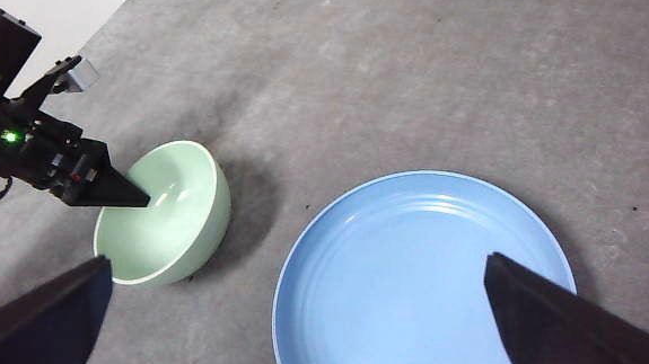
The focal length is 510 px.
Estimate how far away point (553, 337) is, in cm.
9.4
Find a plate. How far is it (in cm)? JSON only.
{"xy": [424, 298], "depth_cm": 35.3}
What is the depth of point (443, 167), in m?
0.41
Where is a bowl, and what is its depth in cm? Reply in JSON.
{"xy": [172, 206], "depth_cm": 49.9}
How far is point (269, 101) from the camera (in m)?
0.55
